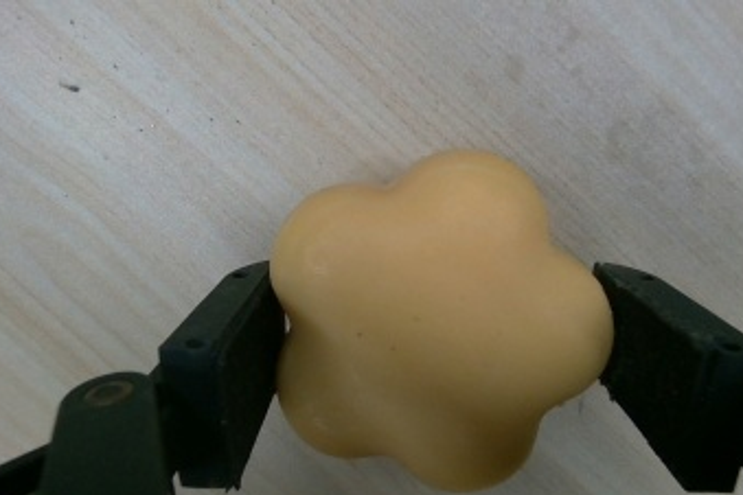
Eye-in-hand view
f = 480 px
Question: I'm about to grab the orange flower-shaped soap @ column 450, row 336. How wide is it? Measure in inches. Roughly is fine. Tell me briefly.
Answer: Maybe 2 inches.

